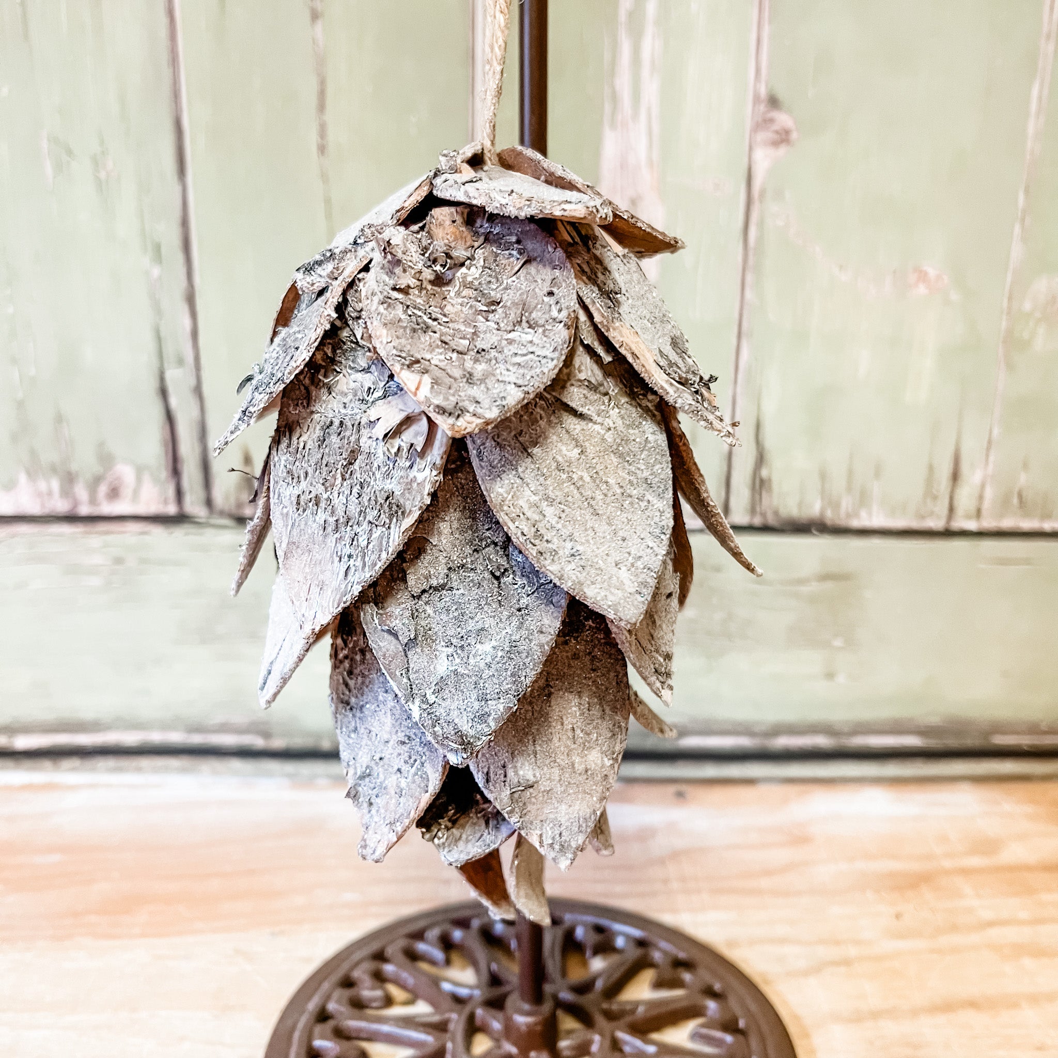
how wide would u say the bark petal seen at (x=463, y=617) is
Use mm.
34 mm

Estimate the camera's range to the metal display stand. Use mm.
284 mm

Can you estimate how wide the metal display stand actually is, in mm?
97 mm

Can u tell how long the birch bark pinecone ornament is
Use mm.
134 mm

